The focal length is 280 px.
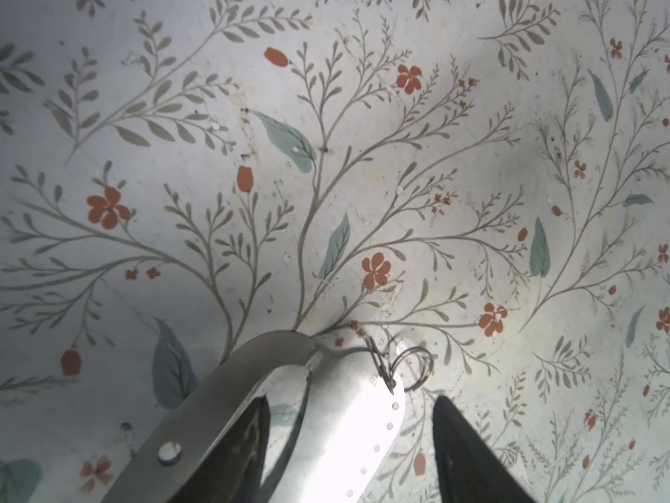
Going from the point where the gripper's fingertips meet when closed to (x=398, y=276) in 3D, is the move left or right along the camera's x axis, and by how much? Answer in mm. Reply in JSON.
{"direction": "right", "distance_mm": 27}

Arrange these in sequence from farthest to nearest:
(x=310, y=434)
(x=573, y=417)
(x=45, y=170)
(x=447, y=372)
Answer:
1. (x=573, y=417)
2. (x=447, y=372)
3. (x=310, y=434)
4. (x=45, y=170)

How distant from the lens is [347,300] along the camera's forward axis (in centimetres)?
13.0

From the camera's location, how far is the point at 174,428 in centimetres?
11.1

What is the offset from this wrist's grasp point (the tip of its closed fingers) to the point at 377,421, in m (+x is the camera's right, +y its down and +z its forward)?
(0.016, 0.025, 0.039)

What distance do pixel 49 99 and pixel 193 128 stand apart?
0.044m

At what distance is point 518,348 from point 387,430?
0.088 m

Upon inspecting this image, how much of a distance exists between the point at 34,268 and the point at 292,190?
0.297ft

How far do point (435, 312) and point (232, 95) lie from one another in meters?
0.131

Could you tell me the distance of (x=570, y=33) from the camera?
17.0cm

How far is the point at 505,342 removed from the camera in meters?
0.155

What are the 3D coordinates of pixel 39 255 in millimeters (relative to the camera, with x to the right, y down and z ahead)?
(-99, 1, 100)

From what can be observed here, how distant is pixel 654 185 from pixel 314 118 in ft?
0.825

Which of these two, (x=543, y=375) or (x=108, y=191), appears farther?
(x=543, y=375)

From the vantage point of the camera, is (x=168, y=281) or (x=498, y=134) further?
(x=498, y=134)

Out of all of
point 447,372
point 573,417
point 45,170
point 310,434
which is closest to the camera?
point 45,170

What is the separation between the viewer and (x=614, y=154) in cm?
18.2

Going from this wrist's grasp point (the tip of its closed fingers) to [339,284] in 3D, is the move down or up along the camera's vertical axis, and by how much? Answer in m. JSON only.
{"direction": "up", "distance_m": 0.037}

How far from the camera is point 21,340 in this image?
98 mm

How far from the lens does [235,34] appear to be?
0.117m

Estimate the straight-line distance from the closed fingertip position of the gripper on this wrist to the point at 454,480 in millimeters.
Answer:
35

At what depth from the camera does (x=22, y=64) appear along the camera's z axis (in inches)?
3.88

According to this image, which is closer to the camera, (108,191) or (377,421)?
(108,191)

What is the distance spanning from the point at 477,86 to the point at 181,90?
0.473 ft

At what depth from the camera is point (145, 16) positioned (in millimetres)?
108

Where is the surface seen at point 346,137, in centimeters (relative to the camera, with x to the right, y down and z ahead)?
(0.5, -4.9, 12.9)

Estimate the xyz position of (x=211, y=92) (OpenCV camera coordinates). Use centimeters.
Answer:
(-4.8, -5.8, 11.4)
